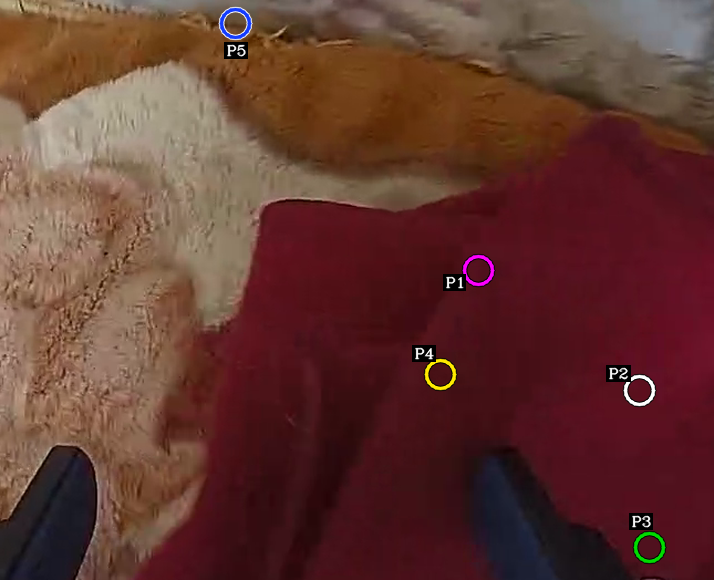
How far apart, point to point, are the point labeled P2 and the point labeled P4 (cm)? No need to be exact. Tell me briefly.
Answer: Around 4 cm.
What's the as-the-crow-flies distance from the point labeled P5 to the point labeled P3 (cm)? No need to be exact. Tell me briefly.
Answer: Estimated: 22 cm.
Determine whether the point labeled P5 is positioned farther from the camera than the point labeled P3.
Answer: Yes.
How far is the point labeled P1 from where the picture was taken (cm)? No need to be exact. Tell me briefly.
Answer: Around 13 cm.
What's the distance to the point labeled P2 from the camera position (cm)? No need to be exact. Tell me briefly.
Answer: 12 cm from the camera.
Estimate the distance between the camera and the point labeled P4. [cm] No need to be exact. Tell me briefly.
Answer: It's roughly 12 cm from the lens.
